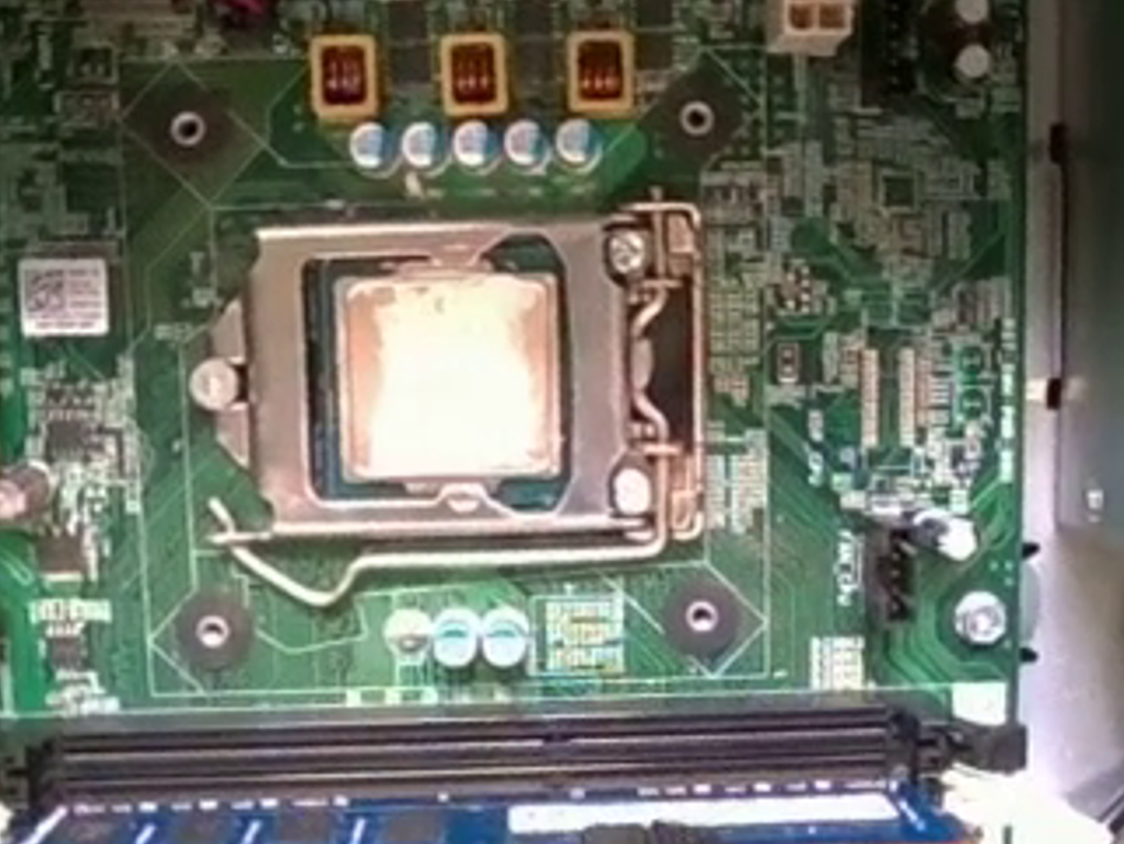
Can I get the width of the square silver processor located at [446, 397]?
Answer: About 3.2 cm.
From where this photo was taken, how far away is the square silver processor located at [446, 397]?
Answer: The square silver processor located at [446, 397] sits about 20.4 cm away.
